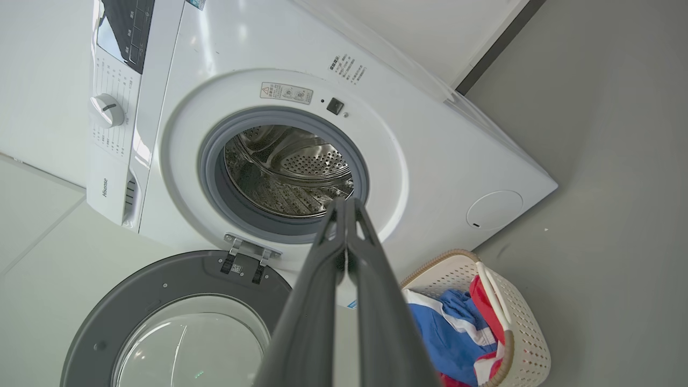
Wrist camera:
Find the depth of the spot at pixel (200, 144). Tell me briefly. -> The spot at pixel (200, 144) sits 49 cm from the camera.
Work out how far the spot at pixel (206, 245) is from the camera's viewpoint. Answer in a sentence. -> The distance between the camera and the spot at pixel (206, 245) comes out to 64 cm.
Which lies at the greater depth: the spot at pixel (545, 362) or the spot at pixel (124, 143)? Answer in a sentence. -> Of the spot at pixel (545, 362) and the spot at pixel (124, 143), the more remote from the camera is the spot at pixel (124, 143).
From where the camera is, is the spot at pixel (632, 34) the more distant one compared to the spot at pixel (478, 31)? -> Nope
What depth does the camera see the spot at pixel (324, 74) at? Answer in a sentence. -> The distance from the camera to the spot at pixel (324, 74) is 39 cm.
